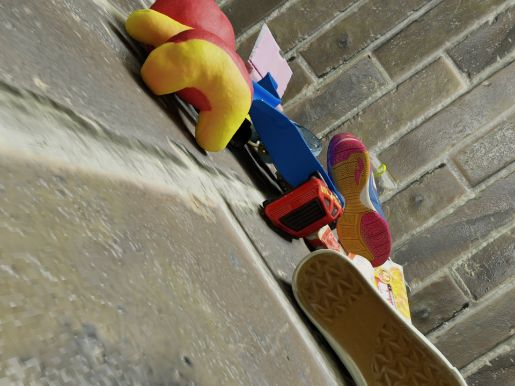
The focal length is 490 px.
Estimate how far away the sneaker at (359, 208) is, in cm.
84.1
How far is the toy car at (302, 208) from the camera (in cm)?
65.4
